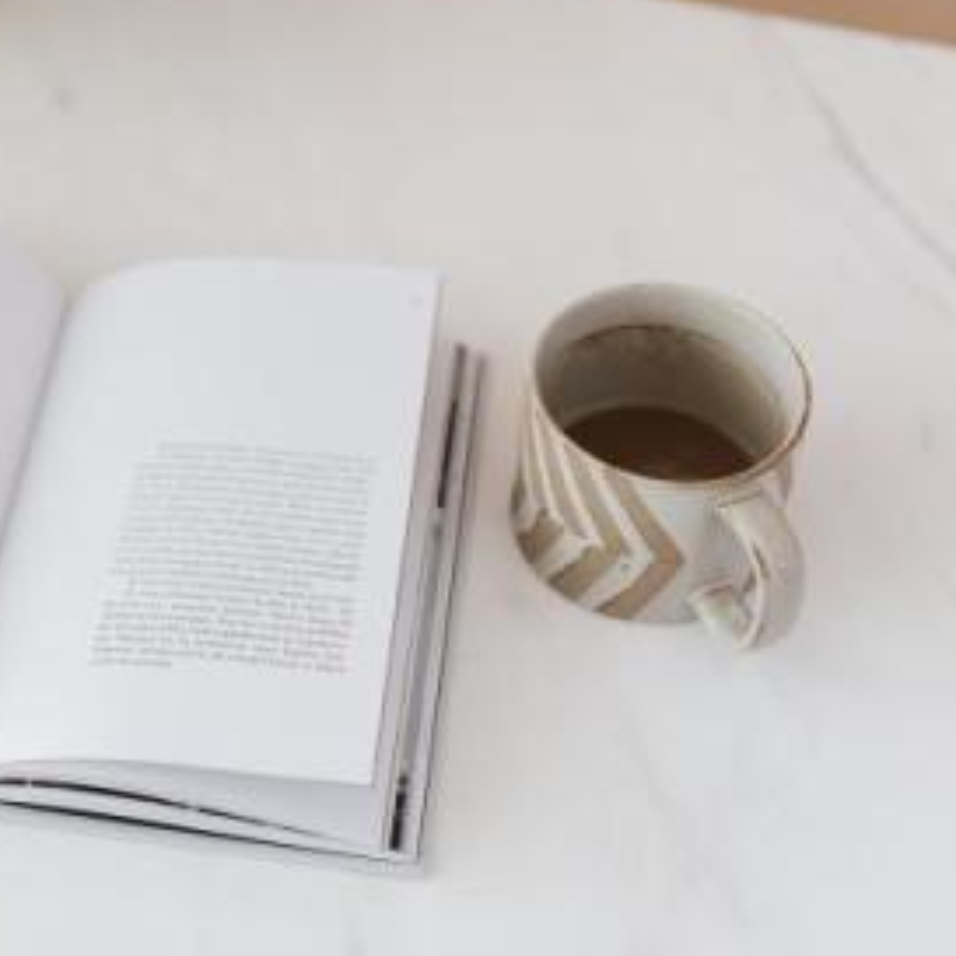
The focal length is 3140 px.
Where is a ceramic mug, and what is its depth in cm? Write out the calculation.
Location: (667, 460)
Edge pixels: (635, 285), (723, 639)
Apparent size = sqrt((723 - 635)^2 + (639 - 285)^2) = 365 px
Physical size ≈ 11.4 cm
Distance = focal length * physical size / apparent size = 3140 * 11.4 / 365 = 98.1 cm
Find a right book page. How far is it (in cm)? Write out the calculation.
Location: (211, 527)
Edge pixels: (99, 758), (330, 267)
Apparent size = sqrt((330 - 99)^2 + (758 - 267)^2) = 543 px
Physical size ≈ 17.2 cm
Distance = focal length * physical size / apparent size = 3140 * 17.2 / 543 = 99.5 cm
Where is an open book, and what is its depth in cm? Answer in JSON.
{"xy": [8, 520], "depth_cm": 103.4}
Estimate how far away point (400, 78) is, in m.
1.16
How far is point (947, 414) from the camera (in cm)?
104.3
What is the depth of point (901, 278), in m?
1.08
